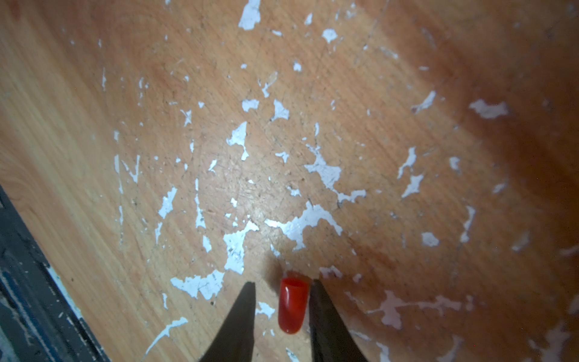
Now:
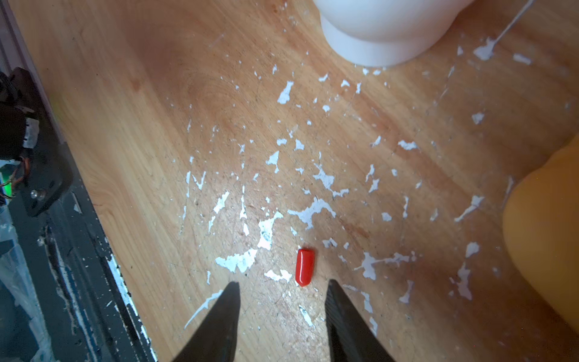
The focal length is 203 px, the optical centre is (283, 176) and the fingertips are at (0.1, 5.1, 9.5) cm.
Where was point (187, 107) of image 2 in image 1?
[94, 45]
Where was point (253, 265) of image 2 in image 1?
[220, 291]
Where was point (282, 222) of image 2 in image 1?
[258, 237]
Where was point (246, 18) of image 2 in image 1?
out of view
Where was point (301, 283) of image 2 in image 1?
[287, 330]
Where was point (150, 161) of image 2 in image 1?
[62, 138]
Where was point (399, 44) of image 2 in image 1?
out of view
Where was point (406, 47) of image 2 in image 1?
out of view
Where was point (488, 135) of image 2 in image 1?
out of view
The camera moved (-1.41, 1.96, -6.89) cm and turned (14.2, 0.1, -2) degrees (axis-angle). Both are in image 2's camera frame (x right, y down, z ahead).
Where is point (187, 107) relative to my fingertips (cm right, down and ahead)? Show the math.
Match in image 1: (94, 45)
Lens distortion: small
Corrected for the turn = (94, 45) rotated by (-14.2, -0.1, 2) degrees = (119, 102)
Disparity in x = 119 − 187 = -68 px
Pixels from centre = 119 − 283 = -164 px
Depth = (focal length × move right − pixels from centre × move ahead) / disparity = (203 × (-1.41) − (-164) × (-6.89)) / (-68) = (-286.23 − 1129.96) / (-68) = -1416.19 / (-68) = 20.8 cm
Right of the camera ≈ -9.9 cm
Down from the camera ≈ -6.6 cm
Offset = (right, down, depth) − fingertips = (-9.9, -6.6, 20.8) − (0.1, 5.1, 9.5) = (-10.0, -11.7, 11.3) cm
Between the fingers? no
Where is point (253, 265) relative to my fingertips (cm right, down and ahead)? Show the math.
Match in image 1: (220, 291)
Lens distortion: small
Corrected for the turn = (220, 291) rotated by (-14.2, -0.1, 2) degrees = (201, 367)
Disparity in y = 367 − 265 = 102 px
Pixels from centre = 367 − 176 = 191 px
Depth = (focal length × move down − pixels from centre × move ahead) / disparity = (203 × 1.96 − 191 × (-6.89)) / 102 = (397.88 − (-1315.99)) / 102 = 1713.87 / 102 = 16.8 cm
Right of the camera ≈ -2.5 cm
Down from the camera ≈ 6.9 cm
Offset = (right, down, depth) − fingertips = (-2.5, 6.9, 16.8) − (0.1, 5.1, 9.5) = (-2.6, 1.8, 7.3) cm
Between the fingers? no
